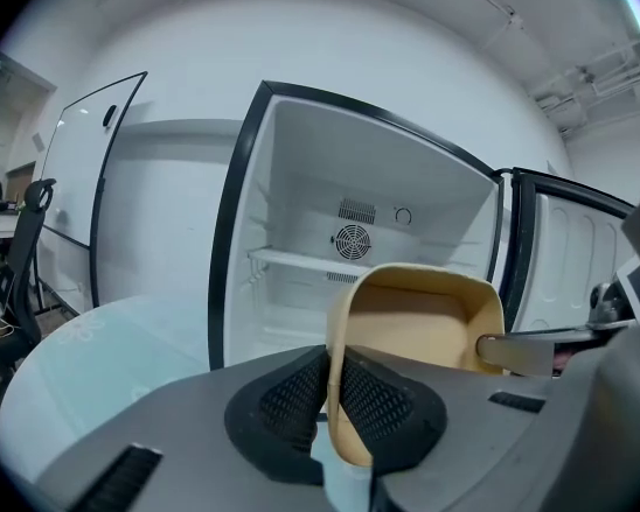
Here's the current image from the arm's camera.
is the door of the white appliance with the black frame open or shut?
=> wide open
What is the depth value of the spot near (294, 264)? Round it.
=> 23 cm.
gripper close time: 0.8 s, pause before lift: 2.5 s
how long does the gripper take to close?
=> the gripper takes 0.8 s to close.
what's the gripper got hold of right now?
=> a tan, open-topped container
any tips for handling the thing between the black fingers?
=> grip its thin wall gently so it doesn't bend or get crushed, and keep it steady.
